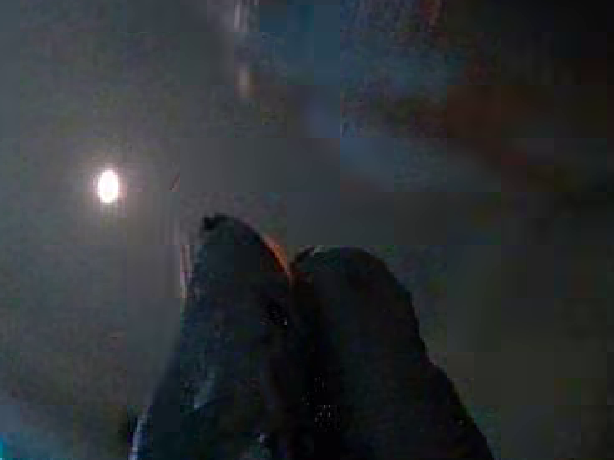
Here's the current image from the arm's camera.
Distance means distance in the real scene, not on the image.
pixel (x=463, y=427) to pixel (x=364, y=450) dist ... 11 mm
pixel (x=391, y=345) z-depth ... 75 mm
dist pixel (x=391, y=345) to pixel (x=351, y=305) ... 7 mm
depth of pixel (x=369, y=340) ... 74 mm
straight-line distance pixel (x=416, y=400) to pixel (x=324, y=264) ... 25 mm
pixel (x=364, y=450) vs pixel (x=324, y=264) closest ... pixel (x=364, y=450)
